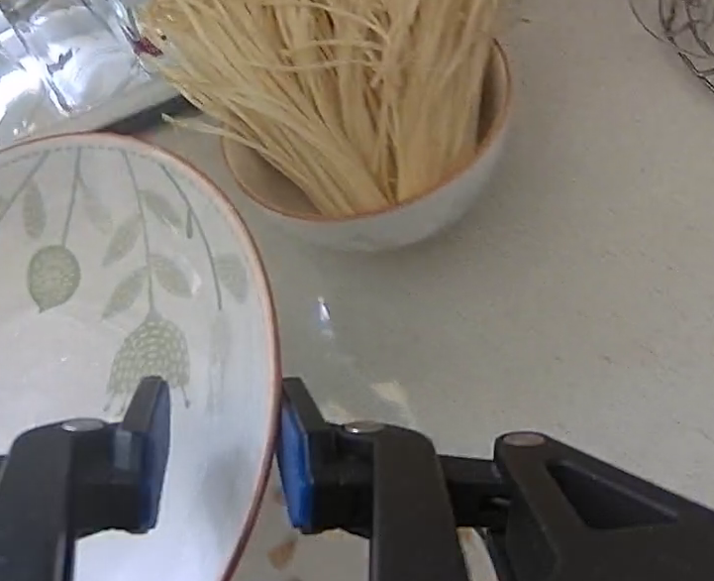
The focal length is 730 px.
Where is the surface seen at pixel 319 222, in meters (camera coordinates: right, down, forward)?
(-0.013, -0.023, 0.253)

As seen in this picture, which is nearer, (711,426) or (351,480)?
(351,480)

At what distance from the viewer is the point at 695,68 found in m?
0.309

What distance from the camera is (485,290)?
29.5 centimetres

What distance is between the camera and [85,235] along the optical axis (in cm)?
18.4

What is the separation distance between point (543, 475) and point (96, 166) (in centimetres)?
14.2

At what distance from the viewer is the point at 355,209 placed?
0.933ft

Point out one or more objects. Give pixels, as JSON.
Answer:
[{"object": "white bowl", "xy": [402, 201]}]

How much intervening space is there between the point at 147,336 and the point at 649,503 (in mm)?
126

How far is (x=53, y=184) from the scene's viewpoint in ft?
0.607

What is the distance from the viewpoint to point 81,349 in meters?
0.179

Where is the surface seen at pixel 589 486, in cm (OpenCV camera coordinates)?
(2.8, 2.4, 8.3)

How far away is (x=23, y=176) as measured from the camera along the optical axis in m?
0.187

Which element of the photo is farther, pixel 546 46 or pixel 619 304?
pixel 546 46

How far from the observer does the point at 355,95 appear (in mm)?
277

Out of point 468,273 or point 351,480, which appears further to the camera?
point 468,273

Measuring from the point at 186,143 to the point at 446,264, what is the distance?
170 millimetres

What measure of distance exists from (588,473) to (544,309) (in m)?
0.204
